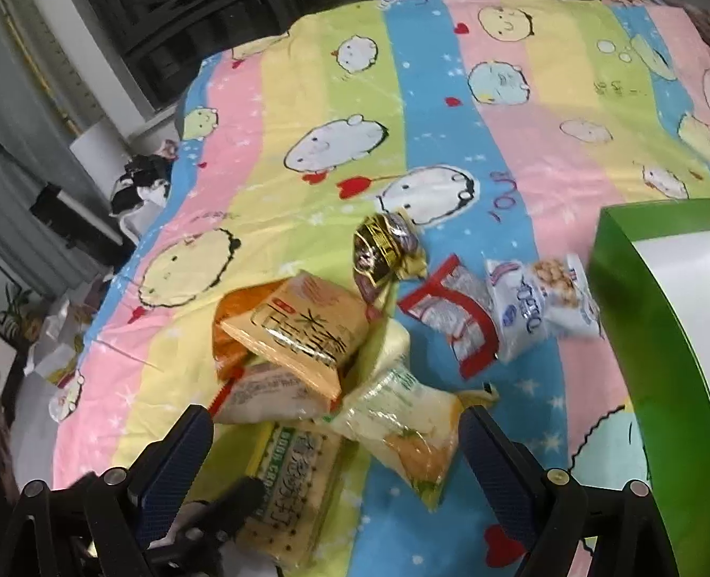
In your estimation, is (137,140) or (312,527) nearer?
(312,527)

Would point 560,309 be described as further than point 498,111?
No

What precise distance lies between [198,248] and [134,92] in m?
1.099

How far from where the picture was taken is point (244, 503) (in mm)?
116

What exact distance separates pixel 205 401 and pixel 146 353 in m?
0.103

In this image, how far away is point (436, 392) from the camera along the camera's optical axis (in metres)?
0.151

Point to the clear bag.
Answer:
[407, 421]

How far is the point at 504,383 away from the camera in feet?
0.584

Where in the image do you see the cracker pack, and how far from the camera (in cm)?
(285, 485), 15.5 cm

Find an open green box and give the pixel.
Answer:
[657,351]

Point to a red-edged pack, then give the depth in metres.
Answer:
[455,314], 0.200 metres

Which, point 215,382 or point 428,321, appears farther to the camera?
point 215,382

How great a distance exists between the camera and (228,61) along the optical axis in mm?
518

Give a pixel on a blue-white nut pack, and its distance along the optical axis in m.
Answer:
[540, 299], 0.157 m

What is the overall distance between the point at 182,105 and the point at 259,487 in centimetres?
69.6

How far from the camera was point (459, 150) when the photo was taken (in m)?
0.358

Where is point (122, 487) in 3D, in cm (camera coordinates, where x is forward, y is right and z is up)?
(5.4, -5.7, -4.8)

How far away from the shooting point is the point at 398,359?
6.86 inches

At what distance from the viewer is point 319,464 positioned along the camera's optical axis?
0.162 meters

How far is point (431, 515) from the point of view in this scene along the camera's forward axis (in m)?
0.138

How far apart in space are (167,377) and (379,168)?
1.065ft

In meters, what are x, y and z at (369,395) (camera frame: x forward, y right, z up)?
(0.163, 0.008, -0.055)
